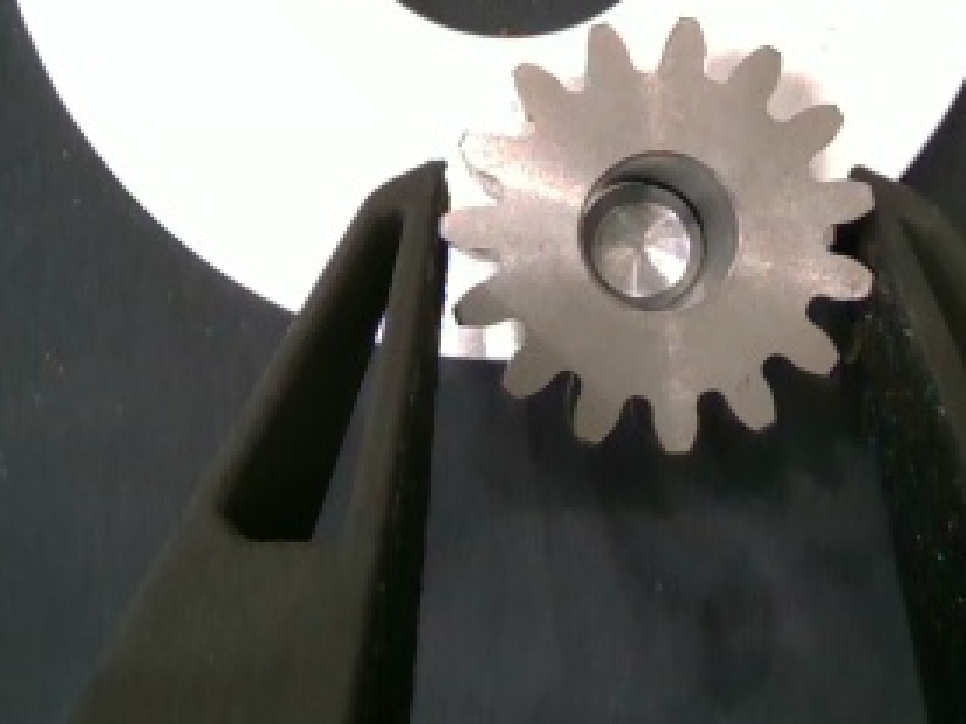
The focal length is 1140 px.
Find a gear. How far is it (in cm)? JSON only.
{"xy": [652, 229], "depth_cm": 12.4}
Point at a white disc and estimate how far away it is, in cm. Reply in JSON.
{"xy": [260, 85], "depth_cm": 15.3}
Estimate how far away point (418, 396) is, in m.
0.094
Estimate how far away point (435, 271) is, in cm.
10.7
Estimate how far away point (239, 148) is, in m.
0.153
